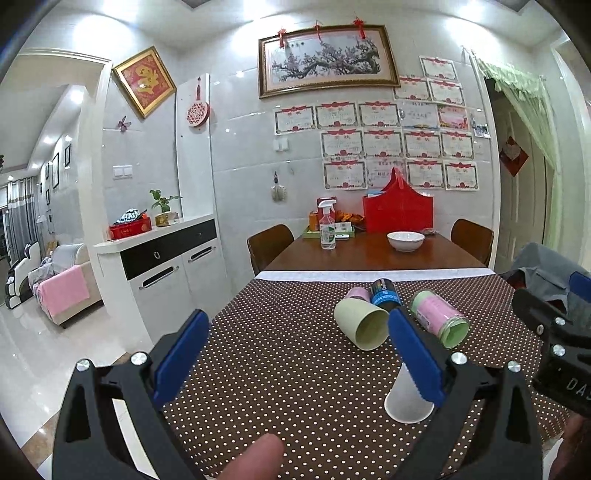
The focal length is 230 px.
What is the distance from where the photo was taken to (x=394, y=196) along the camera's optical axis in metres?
1.16

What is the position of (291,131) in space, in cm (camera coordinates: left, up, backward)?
(3.7, 77.7, -138.6)

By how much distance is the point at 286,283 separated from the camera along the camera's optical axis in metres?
0.69

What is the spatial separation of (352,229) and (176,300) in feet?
3.71

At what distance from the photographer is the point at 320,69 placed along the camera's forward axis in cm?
119.8

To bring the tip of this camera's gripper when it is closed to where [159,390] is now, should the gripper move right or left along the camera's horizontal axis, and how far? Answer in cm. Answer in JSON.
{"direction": "left", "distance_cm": 4.8}

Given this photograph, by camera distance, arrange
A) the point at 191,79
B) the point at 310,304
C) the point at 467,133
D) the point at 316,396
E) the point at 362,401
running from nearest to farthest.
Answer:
the point at 362,401 → the point at 316,396 → the point at 310,304 → the point at 467,133 → the point at 191,79

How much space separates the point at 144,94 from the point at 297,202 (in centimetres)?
147.1

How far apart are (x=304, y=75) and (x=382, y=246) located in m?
1.24

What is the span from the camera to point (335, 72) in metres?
1.18

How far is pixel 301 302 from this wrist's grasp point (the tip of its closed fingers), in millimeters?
446

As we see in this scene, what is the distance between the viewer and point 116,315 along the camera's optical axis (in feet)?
3.46

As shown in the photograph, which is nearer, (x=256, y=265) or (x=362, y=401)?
(x=362, y=401)

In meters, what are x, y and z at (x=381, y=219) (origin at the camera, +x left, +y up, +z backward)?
(-0.477, 0.155, -1.228)

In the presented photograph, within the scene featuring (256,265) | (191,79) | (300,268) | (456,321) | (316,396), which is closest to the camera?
(316,396)

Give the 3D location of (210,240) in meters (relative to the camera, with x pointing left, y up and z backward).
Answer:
(0.642, 0.047, -1.610)

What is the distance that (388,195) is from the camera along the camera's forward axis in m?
1.17

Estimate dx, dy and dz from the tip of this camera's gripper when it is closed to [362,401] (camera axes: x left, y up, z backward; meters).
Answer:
(-0.093, -0.183, -0.128)

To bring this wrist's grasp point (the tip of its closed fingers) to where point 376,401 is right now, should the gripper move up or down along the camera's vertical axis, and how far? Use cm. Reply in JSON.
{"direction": "down", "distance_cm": 18.3}

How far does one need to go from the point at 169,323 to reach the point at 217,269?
613 mm

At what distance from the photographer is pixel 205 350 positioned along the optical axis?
391mm

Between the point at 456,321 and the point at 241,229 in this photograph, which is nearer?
the point at 456,321

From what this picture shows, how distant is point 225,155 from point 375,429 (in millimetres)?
1734

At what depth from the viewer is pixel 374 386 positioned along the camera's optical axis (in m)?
0.28

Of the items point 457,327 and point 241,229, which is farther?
point 241,229

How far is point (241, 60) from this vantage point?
1282mm

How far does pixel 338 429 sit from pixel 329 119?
1532mm
